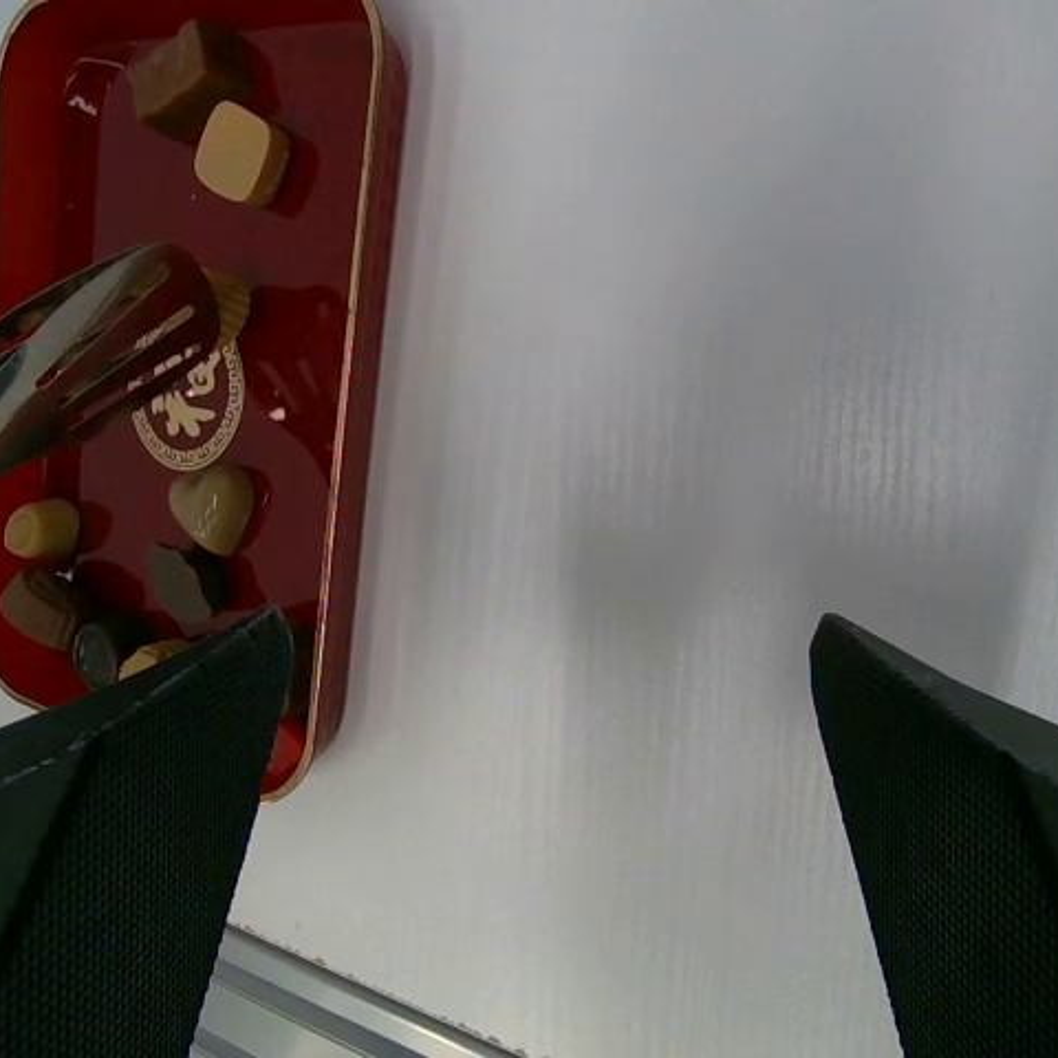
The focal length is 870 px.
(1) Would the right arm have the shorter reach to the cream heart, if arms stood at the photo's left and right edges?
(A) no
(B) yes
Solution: A
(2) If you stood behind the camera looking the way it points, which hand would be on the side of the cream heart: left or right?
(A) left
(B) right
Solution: A
